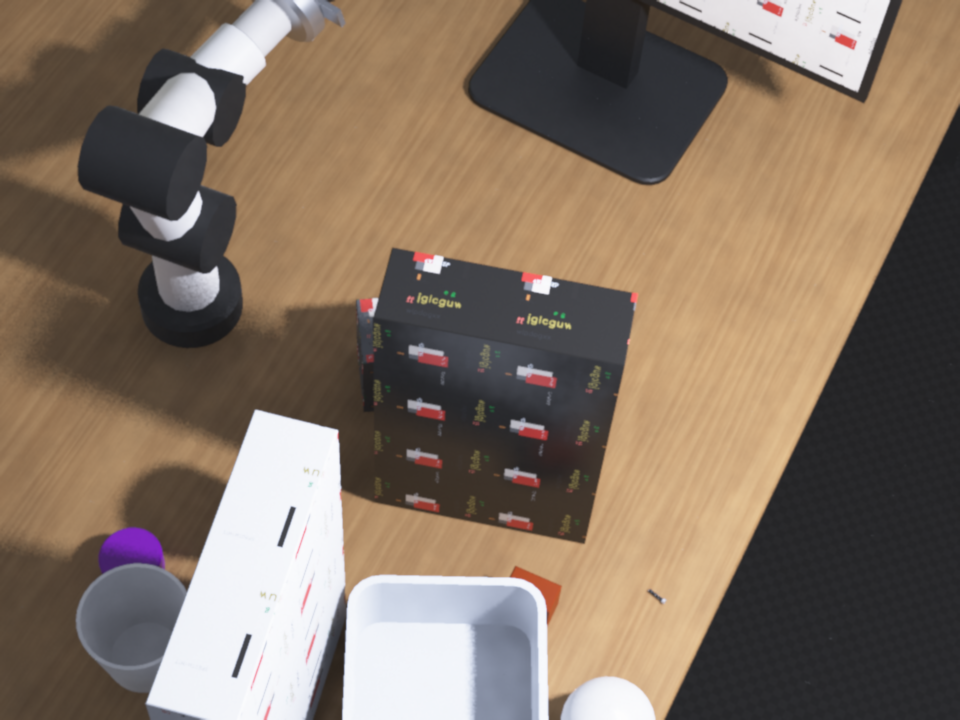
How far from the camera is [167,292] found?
1564mm

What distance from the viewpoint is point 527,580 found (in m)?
1.459

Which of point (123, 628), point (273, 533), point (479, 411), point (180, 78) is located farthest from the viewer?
point (180, 78)

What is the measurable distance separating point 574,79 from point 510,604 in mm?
577

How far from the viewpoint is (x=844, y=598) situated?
2.509m

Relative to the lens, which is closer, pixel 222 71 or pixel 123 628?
pixel 123 628

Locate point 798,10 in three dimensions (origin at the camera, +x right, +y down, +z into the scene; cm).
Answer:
(27.3, -30.0, 154.7)

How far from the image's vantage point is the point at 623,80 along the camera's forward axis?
1756 mm

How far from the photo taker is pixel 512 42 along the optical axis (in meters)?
1.788

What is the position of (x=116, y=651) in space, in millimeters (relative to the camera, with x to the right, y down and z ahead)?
(-292, 234, 1449)

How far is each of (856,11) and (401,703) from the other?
68.6 centimetres

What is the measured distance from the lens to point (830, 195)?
1.721 m

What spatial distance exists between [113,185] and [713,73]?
67.2 centimetres

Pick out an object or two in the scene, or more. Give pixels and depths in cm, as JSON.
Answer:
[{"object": "cup", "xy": [130, 621], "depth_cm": 145.5}]

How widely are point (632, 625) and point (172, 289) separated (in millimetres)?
485

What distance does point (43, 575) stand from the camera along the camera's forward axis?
1.484 metres

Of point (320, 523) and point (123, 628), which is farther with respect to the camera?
point (123, 628)

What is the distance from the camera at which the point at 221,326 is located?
1588 mm
